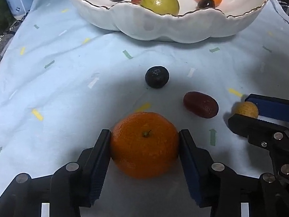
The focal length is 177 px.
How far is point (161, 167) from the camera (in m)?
0.097
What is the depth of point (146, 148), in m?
0.095
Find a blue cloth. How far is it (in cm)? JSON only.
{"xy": [60, 77], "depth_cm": 16.8}
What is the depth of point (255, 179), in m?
0.065
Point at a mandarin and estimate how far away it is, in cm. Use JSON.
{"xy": [144, 144], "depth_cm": 9.6}
